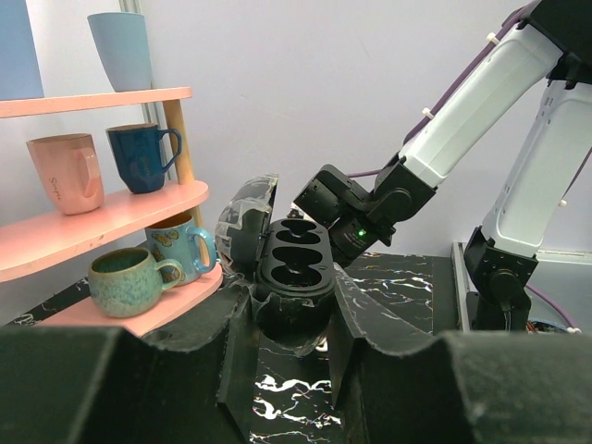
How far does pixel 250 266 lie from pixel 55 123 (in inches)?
29.87

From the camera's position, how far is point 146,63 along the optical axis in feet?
1.83

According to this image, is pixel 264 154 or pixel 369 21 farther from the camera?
pixel 264 154

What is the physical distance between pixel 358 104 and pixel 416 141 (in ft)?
1.18

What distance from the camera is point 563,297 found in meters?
0.59

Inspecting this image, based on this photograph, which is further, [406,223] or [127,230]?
[406,223]

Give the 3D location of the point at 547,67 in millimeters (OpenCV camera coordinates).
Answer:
(249, -157, 356)

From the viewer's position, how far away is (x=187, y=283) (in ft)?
2.14

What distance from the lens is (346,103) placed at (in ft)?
2.46

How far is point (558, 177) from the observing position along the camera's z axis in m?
0.39

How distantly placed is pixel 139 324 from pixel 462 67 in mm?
717

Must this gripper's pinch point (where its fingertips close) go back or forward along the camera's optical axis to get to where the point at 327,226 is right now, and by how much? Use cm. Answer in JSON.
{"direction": "forward", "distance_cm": 32.5}

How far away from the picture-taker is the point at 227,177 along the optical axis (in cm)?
89.8

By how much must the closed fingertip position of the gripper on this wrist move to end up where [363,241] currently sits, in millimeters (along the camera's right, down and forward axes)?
(88, 2, 317)

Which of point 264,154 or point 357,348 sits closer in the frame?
point 357,348

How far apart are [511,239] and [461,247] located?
35.7 centimetres

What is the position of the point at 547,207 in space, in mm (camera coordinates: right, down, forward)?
(284, -20, 405)

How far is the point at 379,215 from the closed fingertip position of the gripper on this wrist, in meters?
0.30

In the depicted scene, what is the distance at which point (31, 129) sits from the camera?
642mm

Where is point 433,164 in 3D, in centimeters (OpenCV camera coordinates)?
(15.7, -7.1, 41.5)

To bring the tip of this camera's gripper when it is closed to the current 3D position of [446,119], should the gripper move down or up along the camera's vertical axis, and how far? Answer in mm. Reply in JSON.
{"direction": "up", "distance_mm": 136}

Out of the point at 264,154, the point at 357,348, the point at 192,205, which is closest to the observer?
the point at 357,348

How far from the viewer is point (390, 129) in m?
0.74

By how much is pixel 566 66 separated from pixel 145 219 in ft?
1.75

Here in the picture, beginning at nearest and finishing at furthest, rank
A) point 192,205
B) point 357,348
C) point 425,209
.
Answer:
point 357,348 < point 192,205 < point 425,209

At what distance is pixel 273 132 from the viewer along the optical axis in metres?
0.82

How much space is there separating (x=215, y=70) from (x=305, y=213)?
506 mm
